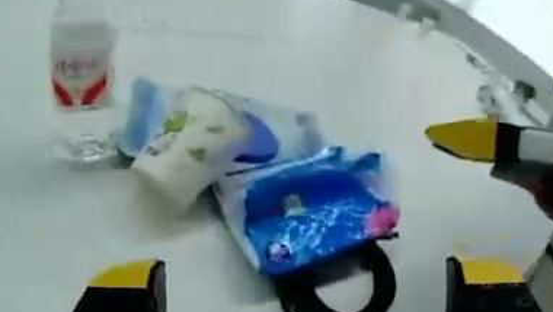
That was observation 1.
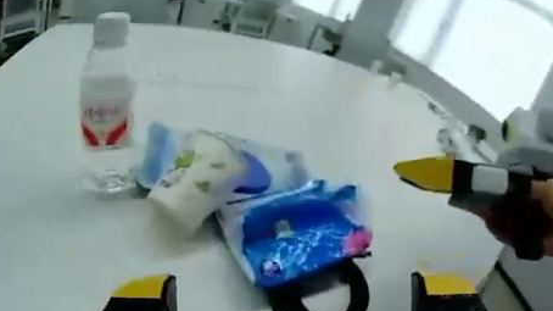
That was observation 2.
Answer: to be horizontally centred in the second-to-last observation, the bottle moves right.
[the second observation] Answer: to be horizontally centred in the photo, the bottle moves right.
